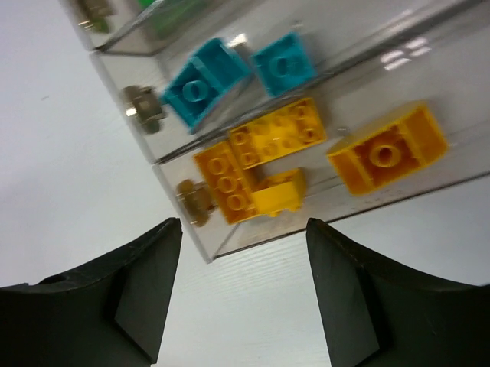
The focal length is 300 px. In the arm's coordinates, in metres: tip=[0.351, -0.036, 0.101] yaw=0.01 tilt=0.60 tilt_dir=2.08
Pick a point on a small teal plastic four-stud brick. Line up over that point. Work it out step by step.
Small teal plastic four-stud brick: pixel (215, 69)
Spot straight below the gripper: (279, 174)
Offset right in the picture ≈ -0.038 m
Offset up in the picture ≈ 0.073 m
Picture right, in the arm's axes = (cos(yaw), sin(yaw)) = (cos(0.01), sin(0.01)) = (1.000, 0.010)
Picture up, in the arm's axes = (-sin(yaw), cos(yaw)) = (-0.010, 1.000)
Move = offset right × picture right + offset up × picture up = -0.038 × (1.000, 0.010) + 0.073 × (-0.010, 1.000) = (-0.039, 0.073) m
New position = tip + move = (0.351, -0.036) + (-0.039, 0.073) = (0.312, 0.037) m
Length of the move = √((-0.039)² + 0.073²) = 0.083 m
Lined up already (within 0.02 m)? 0.083 ≥ 0.02, so no
